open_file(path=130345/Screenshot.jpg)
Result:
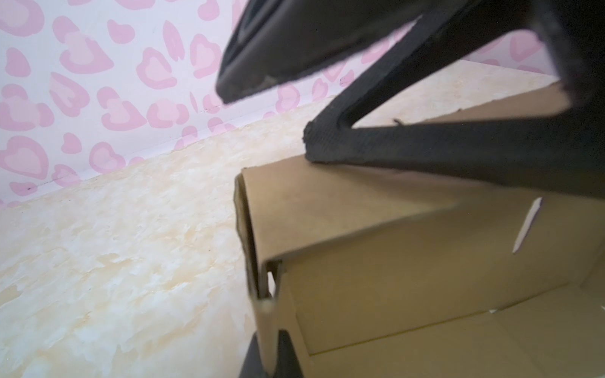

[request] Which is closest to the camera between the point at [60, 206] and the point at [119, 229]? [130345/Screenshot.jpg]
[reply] The point at [119, 229] is closest.
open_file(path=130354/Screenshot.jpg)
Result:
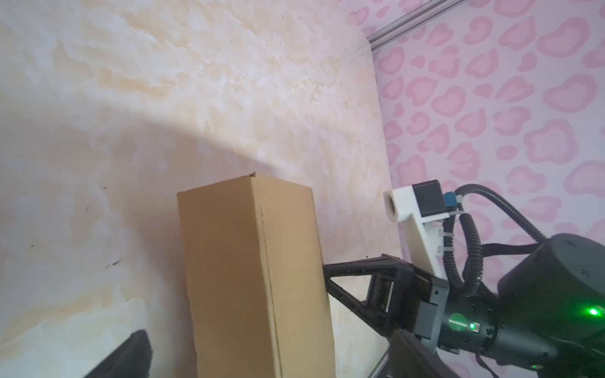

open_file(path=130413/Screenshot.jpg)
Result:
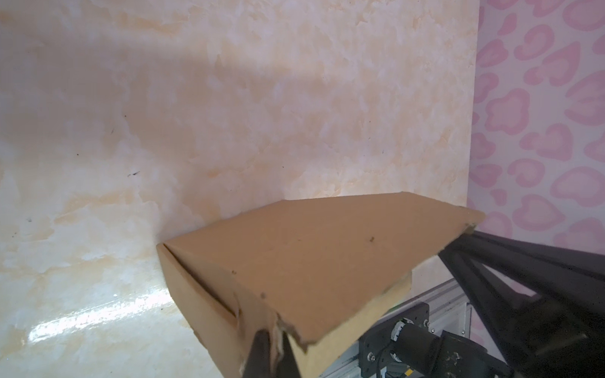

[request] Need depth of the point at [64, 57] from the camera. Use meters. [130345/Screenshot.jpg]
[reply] Maybe 0.354 metres.
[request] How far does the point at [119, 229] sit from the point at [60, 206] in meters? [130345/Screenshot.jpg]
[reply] About 0.158 metres, straight-line.
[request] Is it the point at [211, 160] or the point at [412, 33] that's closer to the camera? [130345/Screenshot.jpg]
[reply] The point at [412, 33] is closest.
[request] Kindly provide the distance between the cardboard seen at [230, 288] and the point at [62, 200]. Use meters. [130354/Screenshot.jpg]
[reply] They're about 0.112 metres apart.
